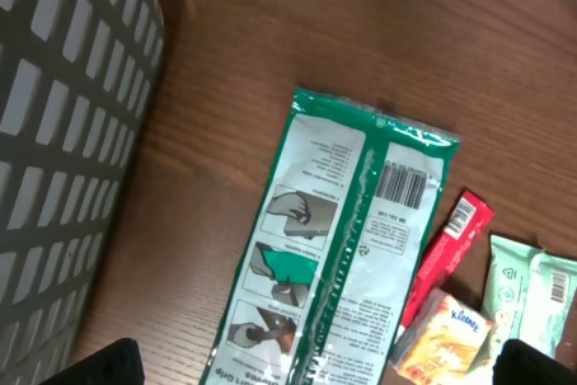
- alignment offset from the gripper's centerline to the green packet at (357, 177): 3 centimetres to the right, then 4 centimetres down.
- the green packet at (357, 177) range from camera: 33 centimetres.
